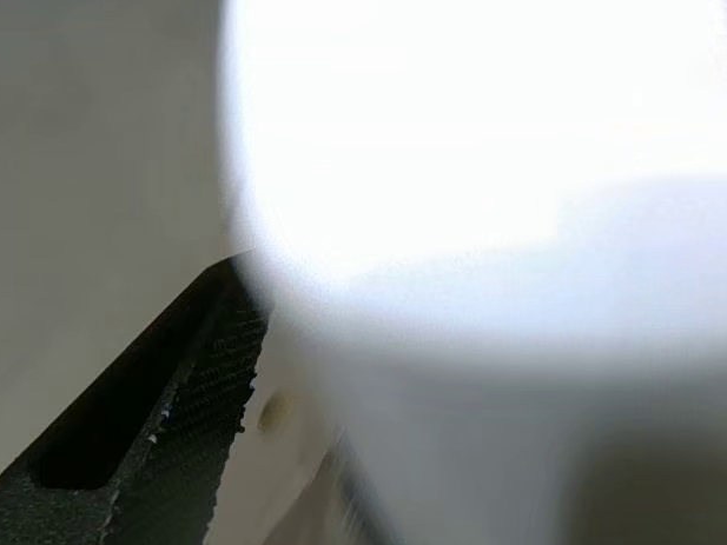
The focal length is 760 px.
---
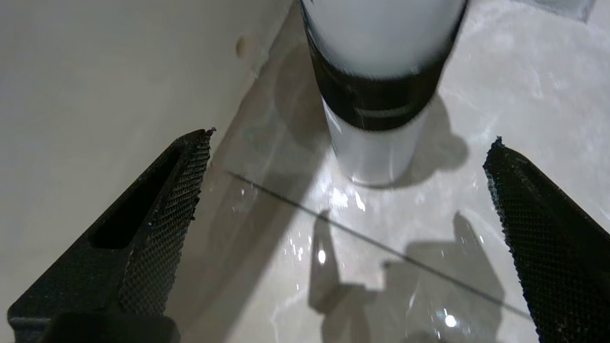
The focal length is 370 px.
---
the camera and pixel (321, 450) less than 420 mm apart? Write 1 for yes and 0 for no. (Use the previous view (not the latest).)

1

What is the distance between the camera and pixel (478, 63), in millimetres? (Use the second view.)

314 mm

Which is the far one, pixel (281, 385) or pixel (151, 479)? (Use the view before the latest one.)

pixel (281, 385)

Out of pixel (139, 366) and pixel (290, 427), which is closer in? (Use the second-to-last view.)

pixel (139, 366)

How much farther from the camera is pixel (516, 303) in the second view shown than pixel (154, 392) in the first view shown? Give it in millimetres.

178 mm

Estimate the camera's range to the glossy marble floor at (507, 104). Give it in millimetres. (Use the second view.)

302 mm

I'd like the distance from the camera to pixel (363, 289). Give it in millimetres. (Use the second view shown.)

287 mm

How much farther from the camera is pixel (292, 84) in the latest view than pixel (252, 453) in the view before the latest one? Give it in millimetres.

62 mm

